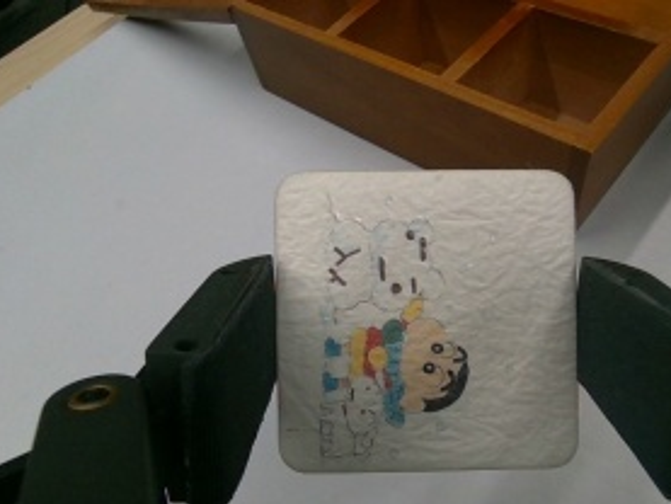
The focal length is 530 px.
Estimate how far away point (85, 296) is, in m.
0.236
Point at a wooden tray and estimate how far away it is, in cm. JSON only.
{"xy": [480, 83], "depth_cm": 21.8}
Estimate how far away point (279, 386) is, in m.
0.091
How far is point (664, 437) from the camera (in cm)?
7.4
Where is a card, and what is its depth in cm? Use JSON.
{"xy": [425, 255], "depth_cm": 9.1}
